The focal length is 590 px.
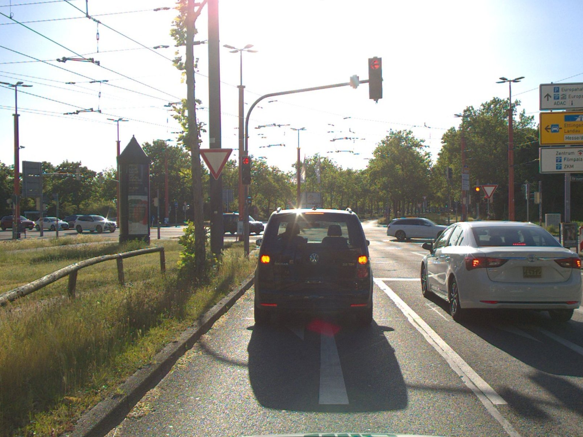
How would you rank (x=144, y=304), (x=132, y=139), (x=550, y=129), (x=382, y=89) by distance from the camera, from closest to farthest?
(x=144, y=304) → (x=382, y=89) → (x=550, y=129) → (x=132, y=139)

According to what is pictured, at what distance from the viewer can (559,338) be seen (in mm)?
7589

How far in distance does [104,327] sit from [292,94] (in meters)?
12.1

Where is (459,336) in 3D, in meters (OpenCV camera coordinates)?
(2.18, 1.46, 7.55)

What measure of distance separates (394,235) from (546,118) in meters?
19.1

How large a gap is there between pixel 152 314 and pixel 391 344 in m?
3.34

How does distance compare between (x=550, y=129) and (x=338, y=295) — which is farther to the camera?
(x=550, y=129)

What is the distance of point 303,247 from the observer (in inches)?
382

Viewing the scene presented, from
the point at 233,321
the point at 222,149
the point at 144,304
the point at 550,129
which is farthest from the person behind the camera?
the point at 550,129

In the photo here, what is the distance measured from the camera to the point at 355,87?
16983 millimetres

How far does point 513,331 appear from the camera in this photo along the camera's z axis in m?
7.88

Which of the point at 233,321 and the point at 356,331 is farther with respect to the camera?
the point at 233,321

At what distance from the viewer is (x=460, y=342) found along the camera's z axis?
7.17 metres

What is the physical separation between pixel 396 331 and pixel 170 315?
3.09 m

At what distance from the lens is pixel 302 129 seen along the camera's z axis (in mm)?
79719

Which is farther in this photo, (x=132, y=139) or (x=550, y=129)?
(x=132, y=139)

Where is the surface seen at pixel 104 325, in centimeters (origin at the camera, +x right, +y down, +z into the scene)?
(-215, 116, 687)

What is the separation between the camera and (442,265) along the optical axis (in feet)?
32.8

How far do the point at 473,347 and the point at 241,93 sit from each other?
35177 mm

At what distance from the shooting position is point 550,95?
2193 cm

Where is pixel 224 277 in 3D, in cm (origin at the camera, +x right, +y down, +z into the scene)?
(-146, 122, 1287)

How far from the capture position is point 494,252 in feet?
26.6

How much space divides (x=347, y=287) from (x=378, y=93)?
9.98m
